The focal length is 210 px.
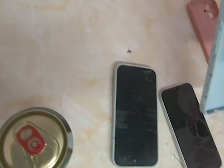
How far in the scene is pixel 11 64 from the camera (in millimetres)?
307

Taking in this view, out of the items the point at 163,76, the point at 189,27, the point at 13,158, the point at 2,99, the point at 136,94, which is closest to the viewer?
the point at 13,158

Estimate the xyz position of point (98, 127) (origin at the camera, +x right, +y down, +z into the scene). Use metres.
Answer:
(-0.019, 0.060, 0.314)

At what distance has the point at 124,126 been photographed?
31.3cm

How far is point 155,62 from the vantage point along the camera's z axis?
372mm

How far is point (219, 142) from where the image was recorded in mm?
361

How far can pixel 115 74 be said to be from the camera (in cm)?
33.5

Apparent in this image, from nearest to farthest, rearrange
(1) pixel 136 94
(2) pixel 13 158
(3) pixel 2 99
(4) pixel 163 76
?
(2) pixel 13 158 < (3) pixel 2 99 < (1) pixel 136 94 < (4) pixel 163 76

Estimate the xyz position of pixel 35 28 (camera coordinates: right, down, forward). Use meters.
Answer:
(-0.114, -0.079, 0.331)

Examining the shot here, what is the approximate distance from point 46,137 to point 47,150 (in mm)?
10

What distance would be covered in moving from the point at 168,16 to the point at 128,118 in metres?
0.218

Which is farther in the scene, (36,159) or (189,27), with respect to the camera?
(189,27)

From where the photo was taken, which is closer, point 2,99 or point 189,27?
point 2,99

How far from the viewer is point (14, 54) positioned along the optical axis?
0.312 metres

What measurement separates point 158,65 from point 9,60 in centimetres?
23.7

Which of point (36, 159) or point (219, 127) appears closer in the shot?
point (36, 159)

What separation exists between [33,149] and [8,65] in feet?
0.546

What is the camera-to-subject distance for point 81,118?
1.020ft

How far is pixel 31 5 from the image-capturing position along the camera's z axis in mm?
340

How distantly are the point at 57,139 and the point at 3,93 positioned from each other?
148 millimetres

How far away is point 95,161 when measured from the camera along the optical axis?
0.980 ft

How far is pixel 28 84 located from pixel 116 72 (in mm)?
129

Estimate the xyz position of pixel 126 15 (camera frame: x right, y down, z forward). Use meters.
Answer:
(0.028, -0.117, 0.383)
